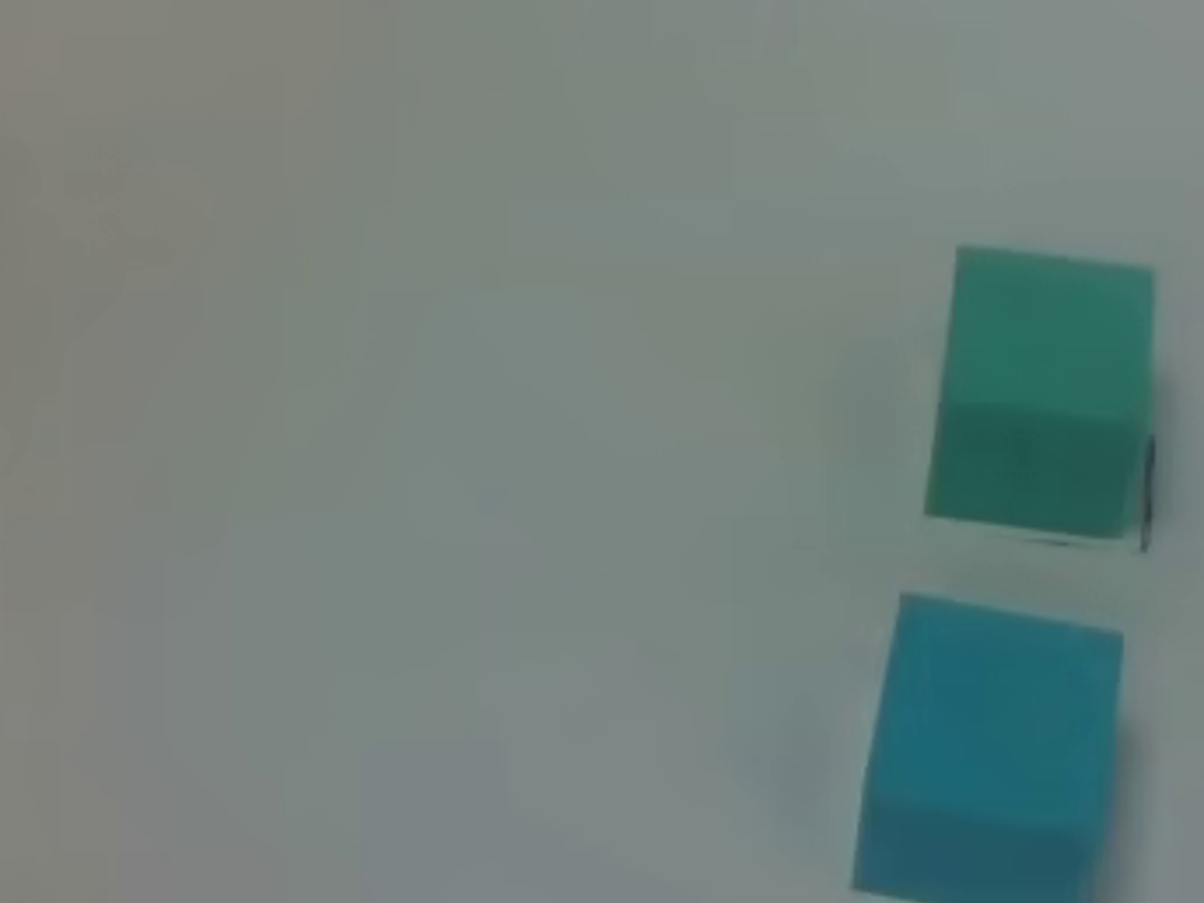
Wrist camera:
**Rotate this image 180 degrees: would the teal block at 1041,390 then appear lower than the blue block at 988,757?**
yes

**After turning this image 90 degrees to the left, is the blue block at 988,757 in the bottom or top half?**
top

